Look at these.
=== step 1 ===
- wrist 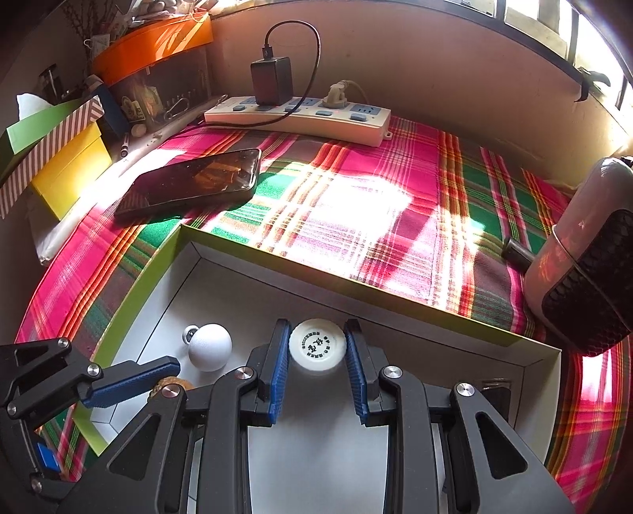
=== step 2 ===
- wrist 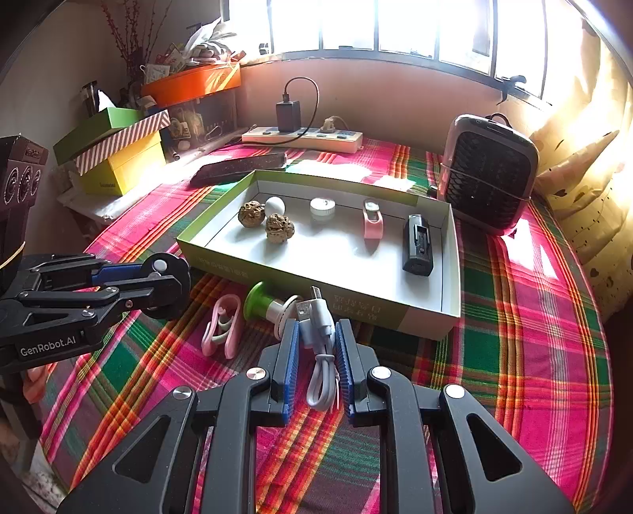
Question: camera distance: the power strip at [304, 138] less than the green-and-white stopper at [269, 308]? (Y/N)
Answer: N

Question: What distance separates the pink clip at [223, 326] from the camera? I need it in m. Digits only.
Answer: 0.163

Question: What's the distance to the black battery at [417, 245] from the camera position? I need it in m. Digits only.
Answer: 0.204

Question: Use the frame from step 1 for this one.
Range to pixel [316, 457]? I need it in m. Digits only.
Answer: 0.093

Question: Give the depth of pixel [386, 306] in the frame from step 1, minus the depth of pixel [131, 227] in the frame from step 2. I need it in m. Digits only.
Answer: -0.174

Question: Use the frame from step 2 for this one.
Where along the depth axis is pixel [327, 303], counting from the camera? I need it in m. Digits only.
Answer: 0.173

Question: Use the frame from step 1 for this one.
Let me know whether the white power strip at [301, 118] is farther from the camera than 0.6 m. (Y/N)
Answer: N

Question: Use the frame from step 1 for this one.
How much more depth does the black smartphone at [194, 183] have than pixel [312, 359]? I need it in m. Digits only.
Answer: 0.093

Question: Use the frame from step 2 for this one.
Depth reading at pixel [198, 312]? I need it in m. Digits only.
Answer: 0.187

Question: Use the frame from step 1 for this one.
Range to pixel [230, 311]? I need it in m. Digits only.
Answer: 0.137

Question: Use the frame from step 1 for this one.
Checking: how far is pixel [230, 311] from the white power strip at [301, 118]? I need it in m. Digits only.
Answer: 0.225

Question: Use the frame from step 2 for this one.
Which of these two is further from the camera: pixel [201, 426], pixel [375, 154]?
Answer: pixel [375, 154]

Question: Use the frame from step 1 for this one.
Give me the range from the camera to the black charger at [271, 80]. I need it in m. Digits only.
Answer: 0.233

